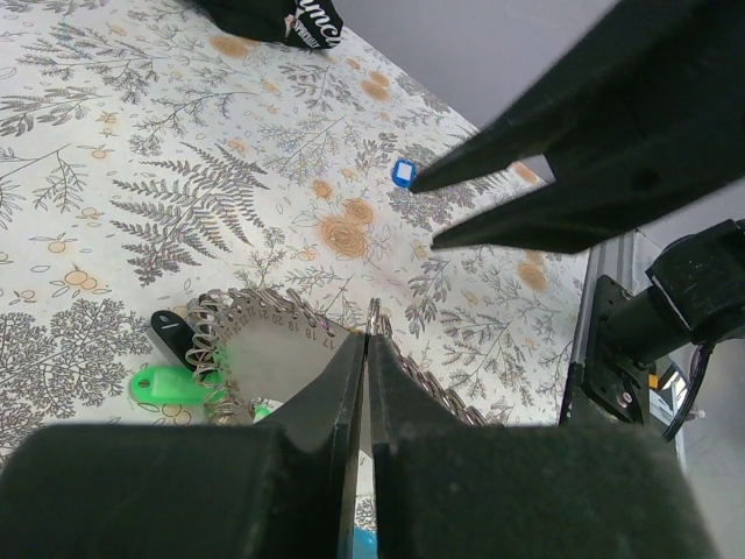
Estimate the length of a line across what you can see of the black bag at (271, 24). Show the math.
Physical span ≈ 14.6 cm
Opposite edges: (215, 24), (342, 24)
Span in pixels = 342 − 215 = 127 px
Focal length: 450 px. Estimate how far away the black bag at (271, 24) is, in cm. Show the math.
Distance from the camera = focal length × physical span / span in pixels = 450 × 14.6 / 127 = 51.7 cm
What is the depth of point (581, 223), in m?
0.185
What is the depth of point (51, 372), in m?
0.222
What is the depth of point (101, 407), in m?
0.223
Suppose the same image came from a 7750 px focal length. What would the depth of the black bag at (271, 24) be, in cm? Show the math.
Distance from the camera = focal length × physical span / span in pixels = 7750 × 14.6 / 127 = 890.9 cm
